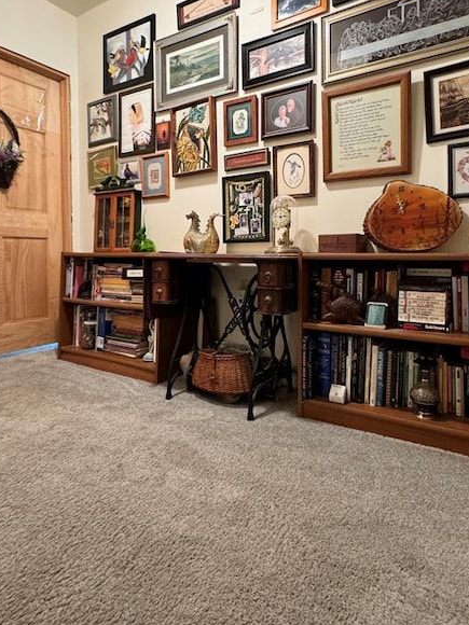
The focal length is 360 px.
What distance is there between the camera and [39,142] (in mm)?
2914

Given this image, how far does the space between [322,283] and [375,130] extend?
33.7 inches

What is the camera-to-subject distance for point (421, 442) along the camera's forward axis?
1.42 meters

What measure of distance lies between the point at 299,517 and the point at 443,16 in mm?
2132

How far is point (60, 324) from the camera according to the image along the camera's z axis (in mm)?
2769

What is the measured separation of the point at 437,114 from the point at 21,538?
2163mm

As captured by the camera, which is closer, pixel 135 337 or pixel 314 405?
pixel 314 405

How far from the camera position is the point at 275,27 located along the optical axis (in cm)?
188

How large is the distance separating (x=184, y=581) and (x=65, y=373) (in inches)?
71.8

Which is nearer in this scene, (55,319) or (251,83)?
(251,83)

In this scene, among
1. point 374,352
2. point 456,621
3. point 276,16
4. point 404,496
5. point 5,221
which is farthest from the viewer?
point 5,221

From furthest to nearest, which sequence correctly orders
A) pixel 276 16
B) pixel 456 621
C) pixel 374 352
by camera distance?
pixel 276 16, pixel 374 352, pixel 456 621

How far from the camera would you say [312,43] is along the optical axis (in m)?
1.78

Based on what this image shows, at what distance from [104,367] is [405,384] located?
186cm

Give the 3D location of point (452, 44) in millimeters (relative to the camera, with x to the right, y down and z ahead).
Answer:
(1015, -1251, 1390)

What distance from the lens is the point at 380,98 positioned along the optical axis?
1.62 meters

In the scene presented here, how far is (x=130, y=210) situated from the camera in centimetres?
259

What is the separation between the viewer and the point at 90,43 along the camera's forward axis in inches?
112

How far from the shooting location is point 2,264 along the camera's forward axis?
285 centimetres

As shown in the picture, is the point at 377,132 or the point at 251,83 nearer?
the point at 377,132

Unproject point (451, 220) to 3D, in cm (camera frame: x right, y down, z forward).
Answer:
(95, -40, 141)

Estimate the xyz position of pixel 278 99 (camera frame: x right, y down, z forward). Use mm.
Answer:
(264, -1272, 1944)

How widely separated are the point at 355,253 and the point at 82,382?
5.66 ft
